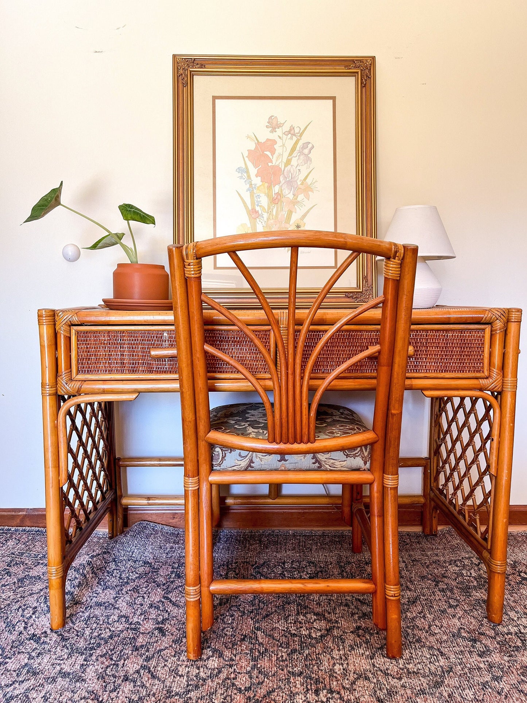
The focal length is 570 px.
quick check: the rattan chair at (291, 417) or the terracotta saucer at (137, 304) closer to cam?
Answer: The rattan chair
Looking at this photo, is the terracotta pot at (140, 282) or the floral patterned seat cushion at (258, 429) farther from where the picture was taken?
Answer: The terracotta pot
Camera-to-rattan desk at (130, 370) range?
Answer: 1.37 metres
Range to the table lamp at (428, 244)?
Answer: 1.53 metres
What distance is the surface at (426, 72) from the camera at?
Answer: 1.75 metres
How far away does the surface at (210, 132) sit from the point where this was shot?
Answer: 1.73 metres
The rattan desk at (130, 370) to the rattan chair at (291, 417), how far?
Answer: 0.43 metres
